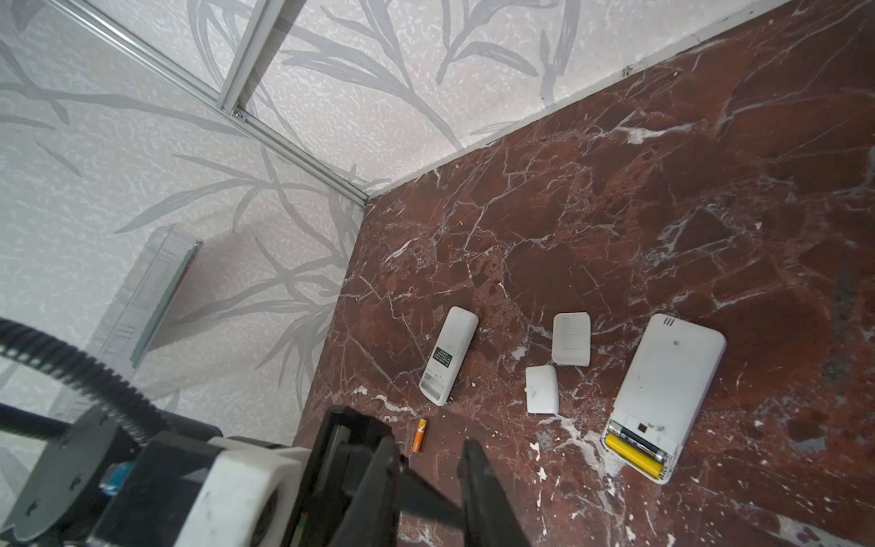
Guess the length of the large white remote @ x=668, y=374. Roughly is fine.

Approximately 13 cm

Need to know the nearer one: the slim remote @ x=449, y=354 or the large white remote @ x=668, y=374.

The large white remote

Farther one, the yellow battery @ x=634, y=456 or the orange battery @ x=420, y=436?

The orange battery

